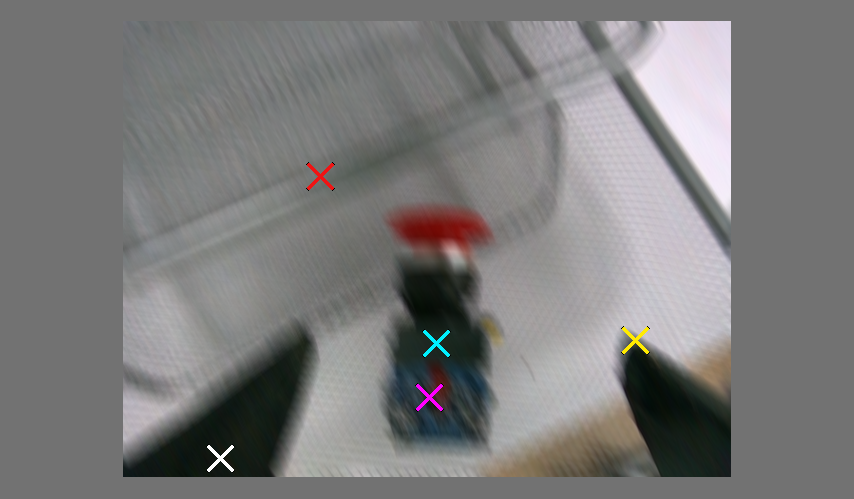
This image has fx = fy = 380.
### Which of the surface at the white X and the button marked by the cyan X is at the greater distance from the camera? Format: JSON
{"value": "button marked by the cyan X"}

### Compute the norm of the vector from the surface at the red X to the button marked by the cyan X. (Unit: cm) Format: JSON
{"value_cm": 6.3}

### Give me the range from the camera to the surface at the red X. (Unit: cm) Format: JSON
{"value_cm": 11.5}

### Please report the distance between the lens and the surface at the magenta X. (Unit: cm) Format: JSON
{"value_cm": 11.7}

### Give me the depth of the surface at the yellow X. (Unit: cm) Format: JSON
{"value_cm": 9.6}

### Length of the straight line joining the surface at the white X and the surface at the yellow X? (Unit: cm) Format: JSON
{"value_cm": 9.5}

